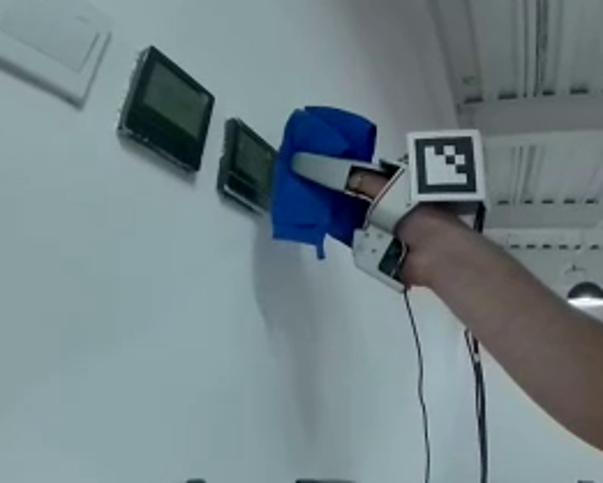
What's the straight distance from the spot at (137, 3) over to the blue cloth at (301, 209) (centimetres)?
25.7cm
Depth to the greenish screen at (172, 107), please. In centimetres, please.
29.6cm
With the blue cloth at (301, 209) as zero, what's the depth of the spot at (326, 296) (centimetres)?
16.2cm
Depth to the spot at (137, 3), please. In centimetres, please.
28.3cm
What distance is the white switch plate at (42, 33) from the camera at (centimetres)?
19.9cm
